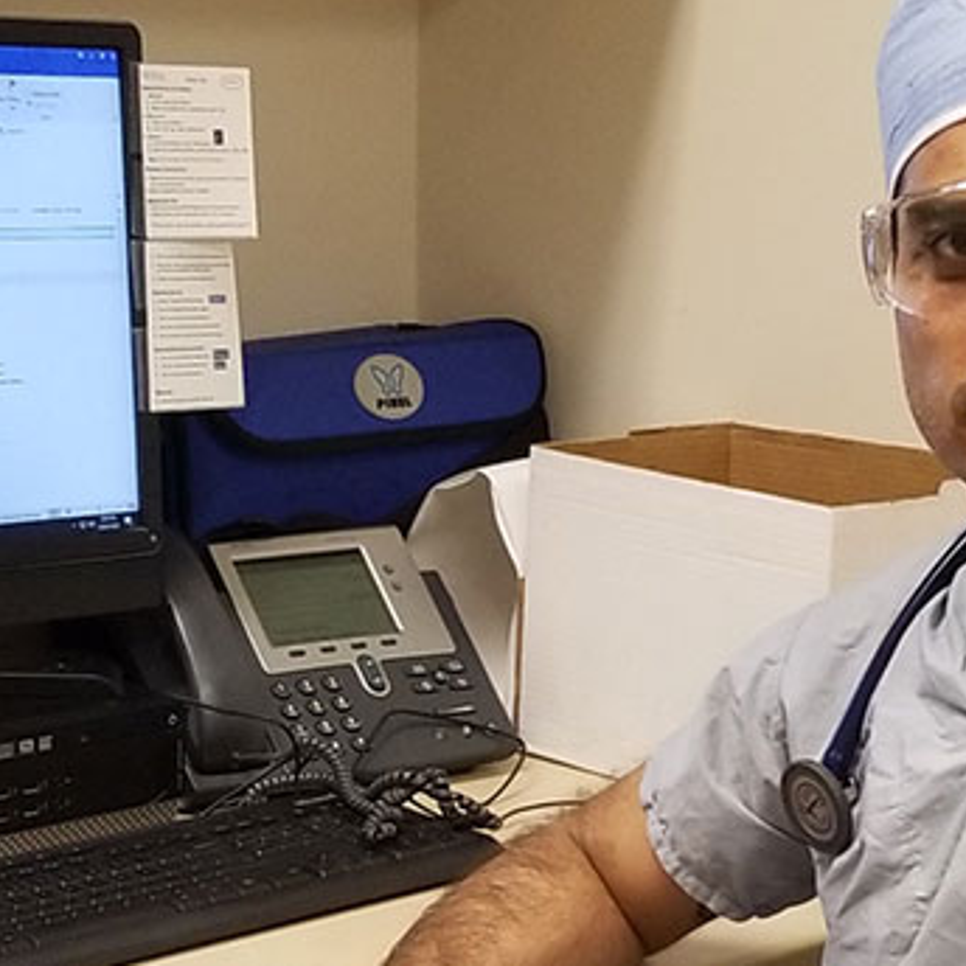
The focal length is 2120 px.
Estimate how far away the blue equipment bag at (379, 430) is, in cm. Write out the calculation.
Edges: (165, 442), (547, 416)
Physical span across the line of sight ≈ 34.7 cm
Span in the image = √((547 − 165)² + (442 − 416)²) = 383 px
Distance = focal length × physical span ÷ span in the image = 2120 × 34.7 ÷ 383 = 192.1 cm
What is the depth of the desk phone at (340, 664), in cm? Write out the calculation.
Edges: (187, 725), (513, 725)
Physical span across the line of sight ≈ 26.4 cm
Span in the image = 513 − 187 = 326 px
Distance = focal length × physical span ÷ span in the image = 2120 × 26.4 ÷ 326 = 171.7 cm
